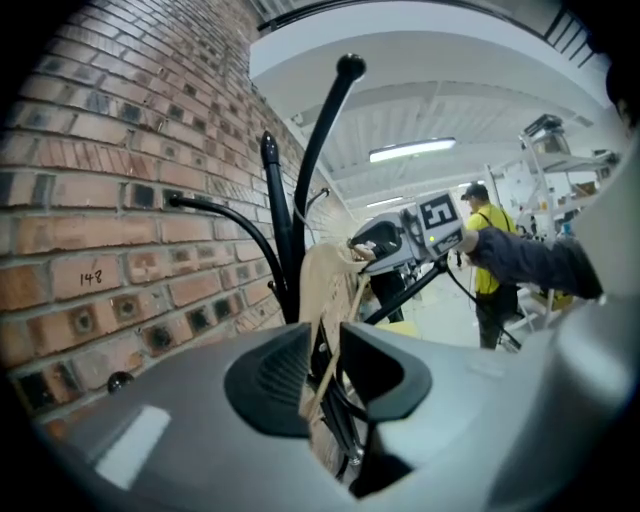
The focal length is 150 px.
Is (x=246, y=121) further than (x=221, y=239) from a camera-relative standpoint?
Yes

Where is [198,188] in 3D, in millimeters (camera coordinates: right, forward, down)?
(-283, 274, -146)

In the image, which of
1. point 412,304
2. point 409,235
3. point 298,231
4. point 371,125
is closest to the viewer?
point 298,231

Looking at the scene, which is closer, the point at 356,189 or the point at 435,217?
the point at 435,217

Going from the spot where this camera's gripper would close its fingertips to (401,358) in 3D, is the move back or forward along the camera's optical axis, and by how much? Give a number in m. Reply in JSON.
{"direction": "back", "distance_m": 0.054}

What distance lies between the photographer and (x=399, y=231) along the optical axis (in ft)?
0.862

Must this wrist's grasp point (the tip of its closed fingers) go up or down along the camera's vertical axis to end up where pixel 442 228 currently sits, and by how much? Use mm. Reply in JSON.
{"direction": "up", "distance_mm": 88}

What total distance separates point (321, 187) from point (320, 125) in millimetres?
1570

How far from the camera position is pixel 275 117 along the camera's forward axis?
28.89 inches

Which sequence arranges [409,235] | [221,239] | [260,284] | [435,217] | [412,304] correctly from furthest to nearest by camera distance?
1. [412,304]
2. [260,284]
3. [221,239]
4. [409,235]
5. [435,217]

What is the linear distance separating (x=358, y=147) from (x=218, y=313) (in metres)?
2.652

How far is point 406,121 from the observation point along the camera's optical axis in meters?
1.484

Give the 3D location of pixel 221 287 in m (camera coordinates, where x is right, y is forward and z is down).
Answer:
(-0.226, 0.298, 0.079)

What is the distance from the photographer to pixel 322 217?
4.333 ft

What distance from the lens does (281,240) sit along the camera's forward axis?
18.2 cm

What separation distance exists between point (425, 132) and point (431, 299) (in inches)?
126.88

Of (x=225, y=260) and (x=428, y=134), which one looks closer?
(x=225, y=260)

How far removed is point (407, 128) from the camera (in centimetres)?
163.4

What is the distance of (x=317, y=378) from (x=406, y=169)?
4013mm

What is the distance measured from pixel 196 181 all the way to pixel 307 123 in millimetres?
1411

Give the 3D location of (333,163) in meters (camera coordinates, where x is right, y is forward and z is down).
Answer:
(0.199, 2.456, -1.578)

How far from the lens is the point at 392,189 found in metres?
3.996

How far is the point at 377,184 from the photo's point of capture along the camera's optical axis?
374.3 centimetres

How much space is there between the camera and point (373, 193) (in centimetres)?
414.3

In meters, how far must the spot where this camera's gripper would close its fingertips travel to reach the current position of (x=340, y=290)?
1.311

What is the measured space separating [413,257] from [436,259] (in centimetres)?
4.1

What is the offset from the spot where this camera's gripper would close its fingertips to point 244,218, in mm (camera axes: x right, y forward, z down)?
(-109, 71, -97)
